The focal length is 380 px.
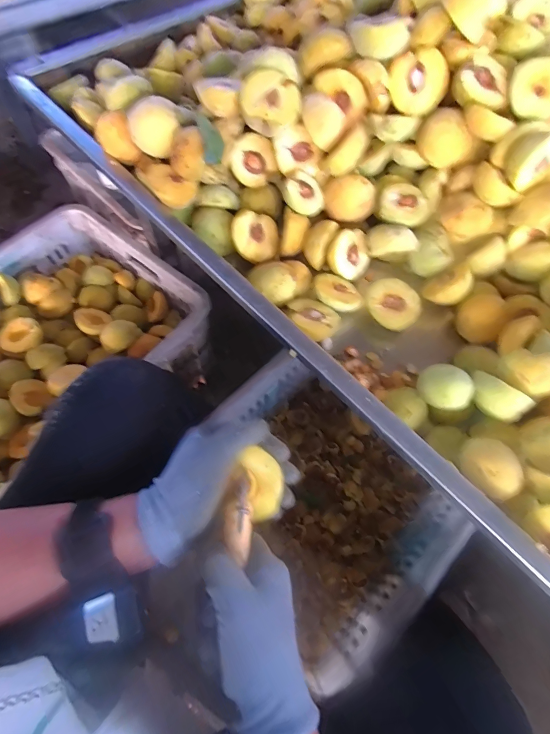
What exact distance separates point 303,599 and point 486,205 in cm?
57.6

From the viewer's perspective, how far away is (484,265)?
0.462m

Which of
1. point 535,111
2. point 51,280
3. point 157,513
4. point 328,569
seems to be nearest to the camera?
point 157,513

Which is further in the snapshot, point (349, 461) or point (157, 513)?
point (349, 461)

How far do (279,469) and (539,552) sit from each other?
0.739 feet

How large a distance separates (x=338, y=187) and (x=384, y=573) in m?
0.541

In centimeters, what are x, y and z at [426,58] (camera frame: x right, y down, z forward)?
(16.9, -34.4, 42.0)

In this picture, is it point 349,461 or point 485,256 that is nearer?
point 485,256

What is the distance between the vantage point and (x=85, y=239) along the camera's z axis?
2.455 feet

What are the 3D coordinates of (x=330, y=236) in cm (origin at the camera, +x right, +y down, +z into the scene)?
(6.7, -15.8, 45.6)

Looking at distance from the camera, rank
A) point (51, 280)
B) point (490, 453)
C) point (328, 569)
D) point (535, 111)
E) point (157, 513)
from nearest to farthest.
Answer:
point (157, 513), point (490, 453), point (535, 111), point (328, 569), point (51, 280)

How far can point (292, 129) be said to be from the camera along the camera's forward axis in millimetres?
443

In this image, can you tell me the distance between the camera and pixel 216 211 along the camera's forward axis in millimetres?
471

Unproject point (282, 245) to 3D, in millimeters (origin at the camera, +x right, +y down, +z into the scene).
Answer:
(10, -154, 477)

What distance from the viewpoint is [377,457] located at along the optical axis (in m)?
0.732

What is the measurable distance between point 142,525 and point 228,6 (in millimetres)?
906

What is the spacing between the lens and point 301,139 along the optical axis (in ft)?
1.490

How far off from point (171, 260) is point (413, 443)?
1.796 feet

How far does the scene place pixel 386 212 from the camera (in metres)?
0.458

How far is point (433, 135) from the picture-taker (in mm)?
442

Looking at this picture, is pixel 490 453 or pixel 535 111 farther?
pixel 535 111

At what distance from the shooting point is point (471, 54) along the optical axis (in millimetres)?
421

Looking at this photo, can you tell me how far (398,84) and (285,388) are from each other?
0.452 m
